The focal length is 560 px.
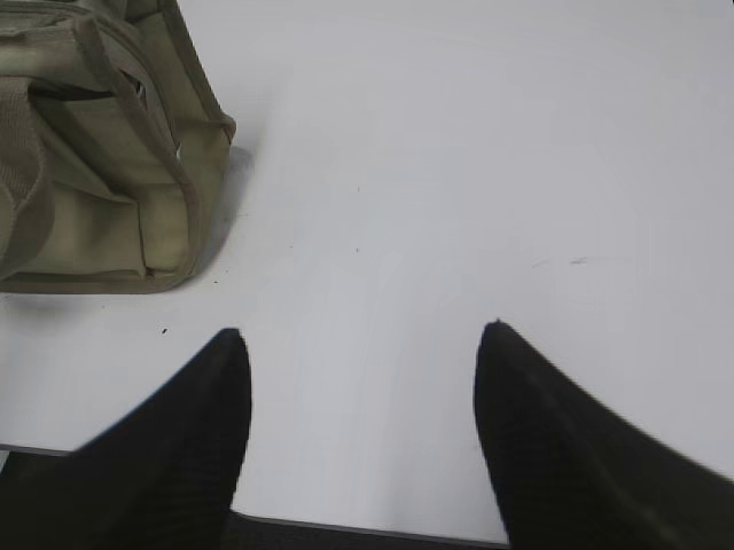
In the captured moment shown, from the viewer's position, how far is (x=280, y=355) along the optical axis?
38.4 cm

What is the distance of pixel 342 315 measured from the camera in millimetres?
398

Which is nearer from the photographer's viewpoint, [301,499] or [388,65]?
[301,499]

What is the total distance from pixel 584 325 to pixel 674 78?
0.28 meters

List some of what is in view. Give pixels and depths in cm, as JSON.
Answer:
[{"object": "bag", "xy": [99, 160], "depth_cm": 35.7}]

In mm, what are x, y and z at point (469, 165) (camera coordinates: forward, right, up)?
(472, 84, 74)

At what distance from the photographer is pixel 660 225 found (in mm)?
426

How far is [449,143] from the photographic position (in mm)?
488

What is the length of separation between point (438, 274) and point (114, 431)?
343mm

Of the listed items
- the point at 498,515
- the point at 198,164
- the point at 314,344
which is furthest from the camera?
the point at 198,164

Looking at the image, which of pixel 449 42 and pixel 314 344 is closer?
pixel 314 344

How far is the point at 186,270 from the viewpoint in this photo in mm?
414

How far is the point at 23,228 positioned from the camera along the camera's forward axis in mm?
327

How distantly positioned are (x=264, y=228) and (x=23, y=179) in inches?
6.88

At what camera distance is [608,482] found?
0.07m

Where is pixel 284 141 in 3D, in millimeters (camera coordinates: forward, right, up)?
(503, -76, 101)

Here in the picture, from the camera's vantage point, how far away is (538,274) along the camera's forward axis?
0.41 metres

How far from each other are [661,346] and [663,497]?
348 mm
